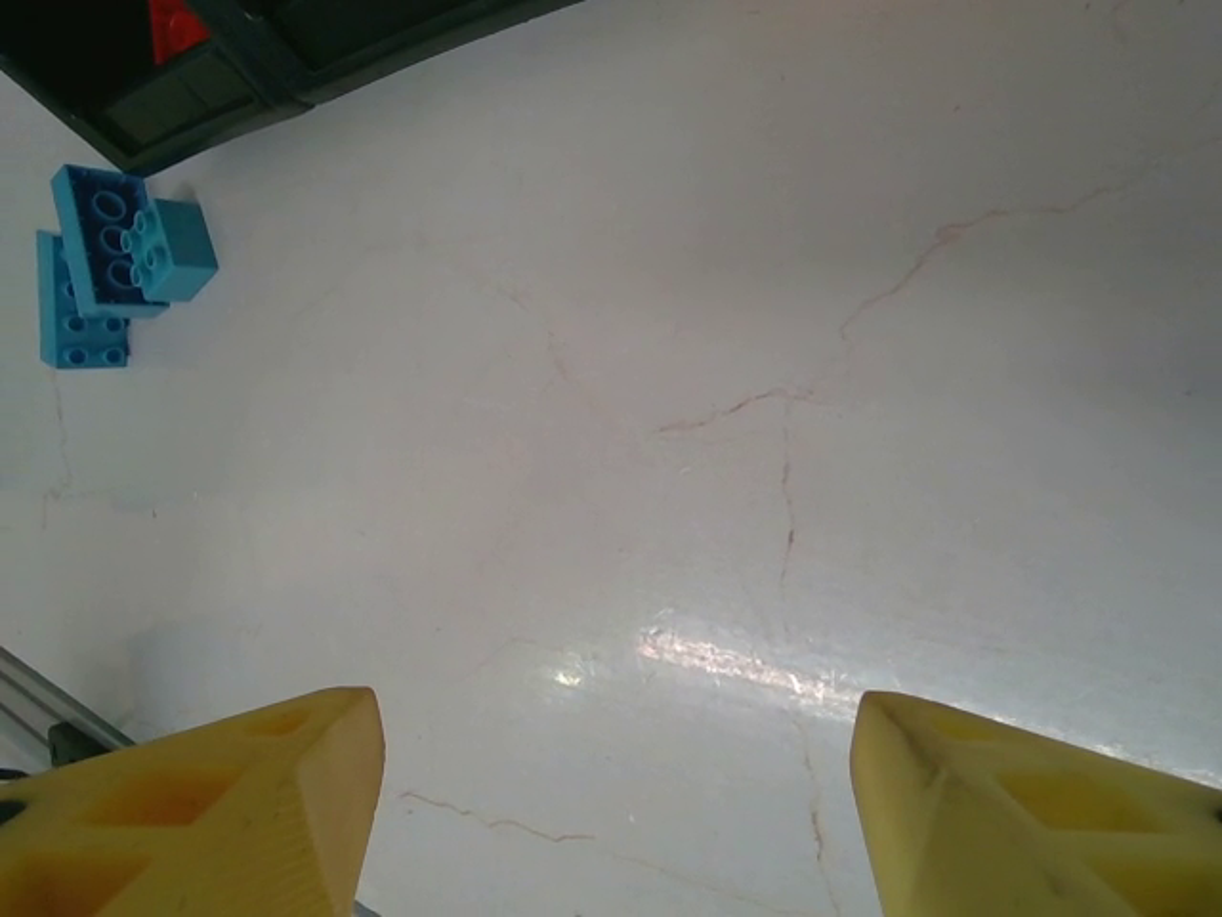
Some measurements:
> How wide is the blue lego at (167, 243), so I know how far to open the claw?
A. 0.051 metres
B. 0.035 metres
B.
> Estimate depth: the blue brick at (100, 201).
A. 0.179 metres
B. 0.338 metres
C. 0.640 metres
B.
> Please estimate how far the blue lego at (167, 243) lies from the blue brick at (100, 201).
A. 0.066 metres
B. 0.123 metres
A.
